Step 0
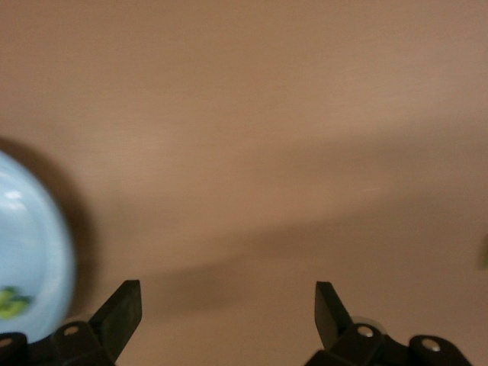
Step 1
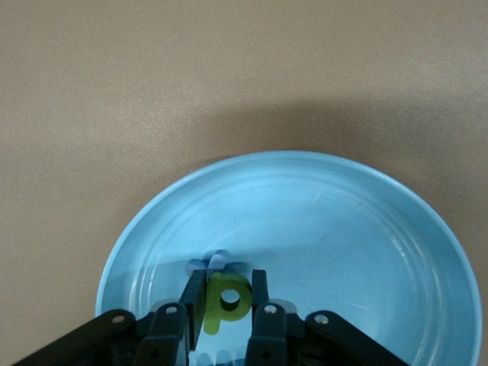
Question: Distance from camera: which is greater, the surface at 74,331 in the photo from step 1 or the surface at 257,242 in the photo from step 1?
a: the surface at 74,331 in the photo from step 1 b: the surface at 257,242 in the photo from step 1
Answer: b

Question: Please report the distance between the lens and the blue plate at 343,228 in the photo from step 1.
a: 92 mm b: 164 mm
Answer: b

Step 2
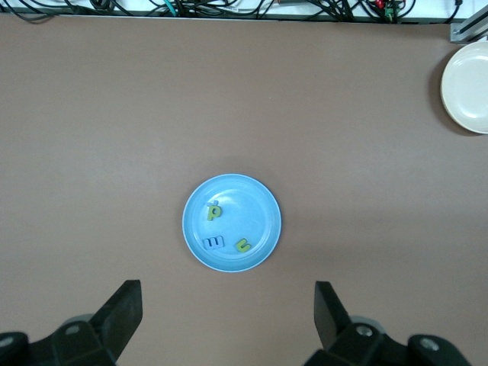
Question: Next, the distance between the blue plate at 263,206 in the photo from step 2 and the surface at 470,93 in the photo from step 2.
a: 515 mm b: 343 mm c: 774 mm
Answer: a

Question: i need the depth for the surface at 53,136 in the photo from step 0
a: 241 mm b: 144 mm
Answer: a

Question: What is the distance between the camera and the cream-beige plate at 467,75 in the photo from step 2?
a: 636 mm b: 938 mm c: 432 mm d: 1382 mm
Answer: a

